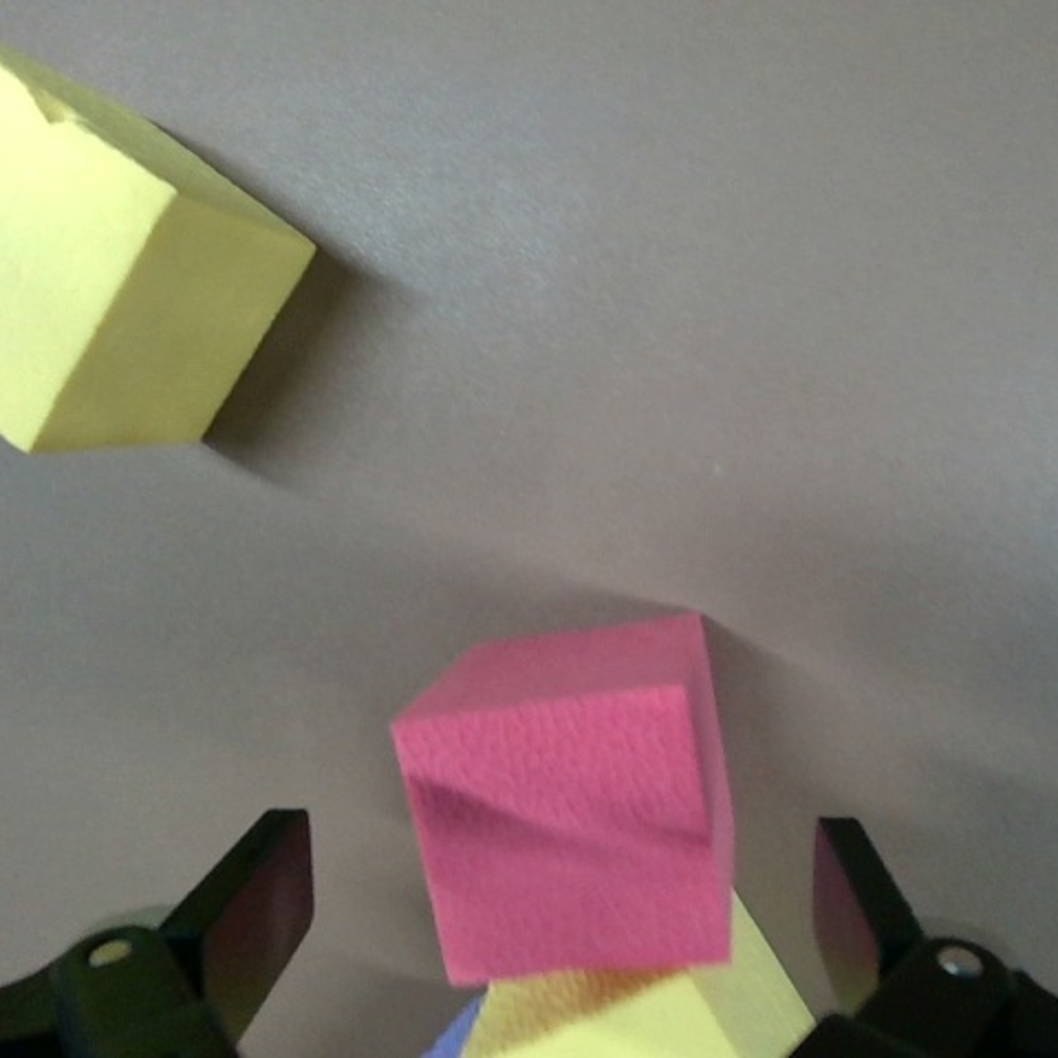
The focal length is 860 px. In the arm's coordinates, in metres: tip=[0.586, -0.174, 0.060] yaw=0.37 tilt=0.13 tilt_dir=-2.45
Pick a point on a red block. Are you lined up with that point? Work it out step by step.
Red block: at (563, 827)
Where the gripper would land: (569, 846)
Error right in the picture ≈ -0.001 m
Error up in the picture ≈ 0.004 m
Picture right, in the arm's axes = (cos(yaw), sin(yaw)) = (cos(0.37), sin(0.37)) = (0.932, 0.362)
Picture up, in the arm's axes = (-sin(yaw), cos(yaw)) = (-0.362, 0.932)
Move = error right · picture right + error up · picture up = -0.001 · (0.932, 0.362) + 0.004 · (-0.362, 0.932) = (-0.002, 0.003) m
Target = tip + move = (0.586, -0.174) + (-0.002, 0.003) = (0.584, -0.171) m
Distance to move = √((-0.002)² + 0.003²) = 0.004 m
Lined up (within 0.02 m)? 0.004 < 0.02, so yes
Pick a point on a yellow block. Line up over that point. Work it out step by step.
Yellow block: at (644, 1019)
Where the gripper would land: (569, 846)
Error right in the picture ≈ 0.015 m
Error up in the picture ≈ -0.040 m
Picture right, in the arm's axes = (cos(yaw), sin(yaw)) = (cos(0.37), sin(0.37)) = (0.932, 0.362)
Picture up, in the arm's axes = (-sin(yaw), cos(yaw)) = (-0.362, 0.932)
Move = error right · picture right + error up · picture up = 0.015 · (0.932, 0.362) + (-0.040) · (-0.362, 0.932) = (0.028, -0.032) m
Target = tip + move = (0.586, -0.174) + (0.028, -0.032) = (0.614, -0.206) m
Distance to move = √(0.028² + (-0.032)²) = 0.043 m
Already lined up (within 0.02 m)? 0.043 ≥ 0.02, so no
